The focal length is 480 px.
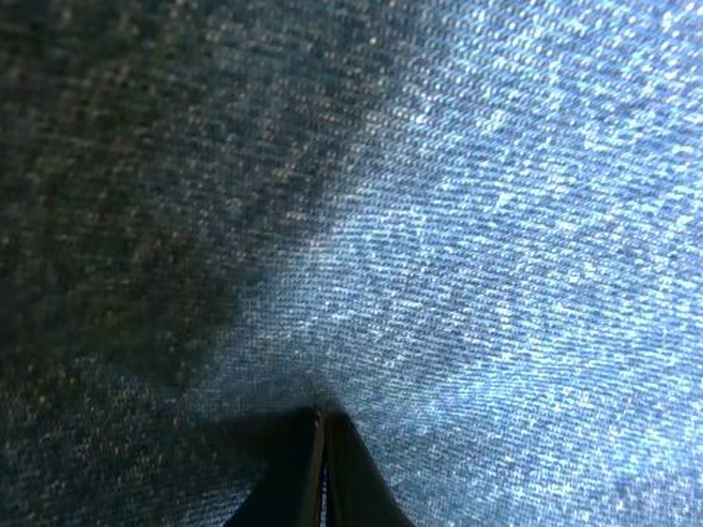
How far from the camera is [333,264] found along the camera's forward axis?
8.7 cm

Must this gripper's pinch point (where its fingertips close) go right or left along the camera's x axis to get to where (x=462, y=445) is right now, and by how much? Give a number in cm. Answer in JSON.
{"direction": "right", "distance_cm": 3.1}

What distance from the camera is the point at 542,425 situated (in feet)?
0.359

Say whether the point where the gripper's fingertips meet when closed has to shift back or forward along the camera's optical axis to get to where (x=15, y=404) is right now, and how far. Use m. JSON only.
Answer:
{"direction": "back", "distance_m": 0.022}

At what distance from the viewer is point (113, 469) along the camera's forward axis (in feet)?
0.271

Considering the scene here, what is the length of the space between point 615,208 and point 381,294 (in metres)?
0.053

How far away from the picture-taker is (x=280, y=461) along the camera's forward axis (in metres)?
0.069

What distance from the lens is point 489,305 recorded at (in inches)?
3.82

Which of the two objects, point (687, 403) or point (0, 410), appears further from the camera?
point (687, 403)

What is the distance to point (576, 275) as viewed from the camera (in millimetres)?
101

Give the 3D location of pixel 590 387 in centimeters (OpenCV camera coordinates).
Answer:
(5.4, 2.8, 11.0)

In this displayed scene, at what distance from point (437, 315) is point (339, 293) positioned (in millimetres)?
20

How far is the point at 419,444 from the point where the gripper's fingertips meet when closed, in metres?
0.022

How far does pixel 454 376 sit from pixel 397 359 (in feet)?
0.044

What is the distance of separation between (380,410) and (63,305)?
0.061 metres

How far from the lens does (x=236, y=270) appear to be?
0.081m

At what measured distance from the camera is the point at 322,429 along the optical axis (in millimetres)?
83

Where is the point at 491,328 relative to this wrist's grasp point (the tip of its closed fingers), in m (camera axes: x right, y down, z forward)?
(0.035, -0.021, 0.003)

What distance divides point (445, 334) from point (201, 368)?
1.85 inches

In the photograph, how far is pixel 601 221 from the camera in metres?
0.100

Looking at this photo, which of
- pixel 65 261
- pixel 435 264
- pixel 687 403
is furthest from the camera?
pixel 687 403

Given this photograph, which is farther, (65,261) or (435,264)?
(435,264)

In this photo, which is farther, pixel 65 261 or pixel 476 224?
pixel 476 224

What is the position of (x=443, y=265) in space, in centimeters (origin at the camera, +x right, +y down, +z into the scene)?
(1.7, 0.0, 9.3)

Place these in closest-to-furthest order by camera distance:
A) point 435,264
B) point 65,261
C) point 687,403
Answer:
point 65,261, point 435,264, point 687,403

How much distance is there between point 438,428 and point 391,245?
0.042m

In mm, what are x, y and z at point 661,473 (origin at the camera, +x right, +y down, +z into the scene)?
(78, 53, 124)
